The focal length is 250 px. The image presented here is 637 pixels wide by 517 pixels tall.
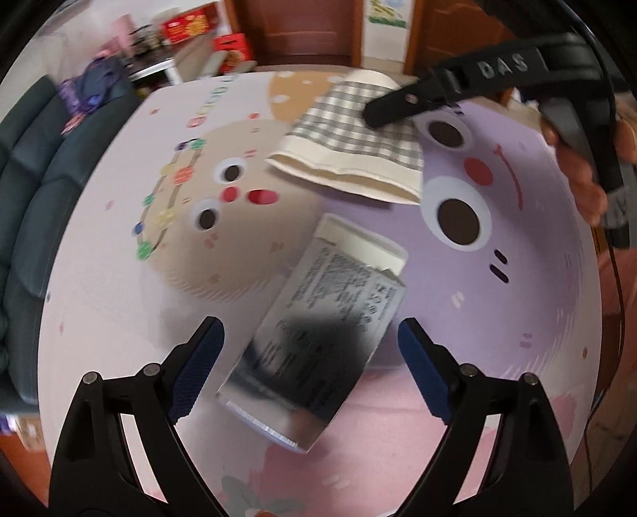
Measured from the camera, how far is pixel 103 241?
0.181 metres

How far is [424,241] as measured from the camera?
6.42 inches

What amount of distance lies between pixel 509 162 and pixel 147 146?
41.4 centimetres

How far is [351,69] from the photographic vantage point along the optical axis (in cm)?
140.2

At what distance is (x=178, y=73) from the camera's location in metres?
1.013

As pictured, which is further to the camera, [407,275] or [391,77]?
[391,77]

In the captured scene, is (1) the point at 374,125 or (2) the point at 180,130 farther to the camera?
(2) the point at 180,130

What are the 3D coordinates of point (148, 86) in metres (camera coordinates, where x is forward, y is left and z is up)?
(1.167, 1.187, 1.183)

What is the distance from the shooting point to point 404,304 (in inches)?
5.85

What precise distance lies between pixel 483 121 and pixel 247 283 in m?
0.315

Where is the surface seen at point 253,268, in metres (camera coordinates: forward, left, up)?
(0.163, 0.040, -0.012)

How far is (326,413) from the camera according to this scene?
104mm

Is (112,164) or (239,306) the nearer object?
(239,306)

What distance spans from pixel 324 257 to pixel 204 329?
2.98 inches

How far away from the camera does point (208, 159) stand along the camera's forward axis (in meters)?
0.203

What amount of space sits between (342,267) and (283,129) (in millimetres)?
151

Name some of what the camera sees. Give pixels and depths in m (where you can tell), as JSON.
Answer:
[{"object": "desk", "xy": [119, 278], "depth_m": 0.165}, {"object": "silver carton", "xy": [318, 330]}]

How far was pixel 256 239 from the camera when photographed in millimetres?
170
